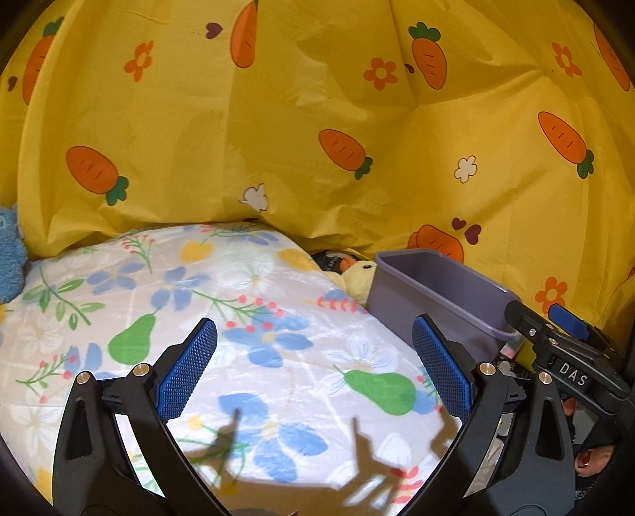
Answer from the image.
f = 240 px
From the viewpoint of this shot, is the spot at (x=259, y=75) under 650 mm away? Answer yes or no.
yes
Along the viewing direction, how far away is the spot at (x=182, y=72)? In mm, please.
The spot at (x=182, y=72) sits about 255 mm away.
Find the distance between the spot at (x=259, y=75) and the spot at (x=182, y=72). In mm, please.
About 138 mm, straight-line.
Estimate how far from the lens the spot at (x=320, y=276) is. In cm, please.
Around 39.7 cm.
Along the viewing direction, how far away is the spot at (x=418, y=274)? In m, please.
Close to 0.468 m.
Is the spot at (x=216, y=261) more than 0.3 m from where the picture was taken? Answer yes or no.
yes
